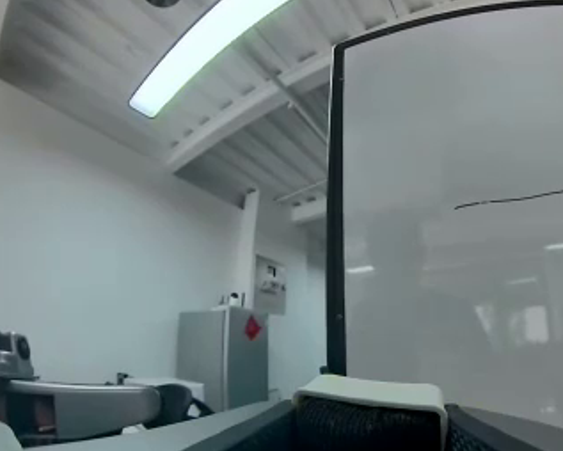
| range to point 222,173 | 3.19 m |
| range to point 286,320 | 3.13 m |
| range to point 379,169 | 0.29 m |
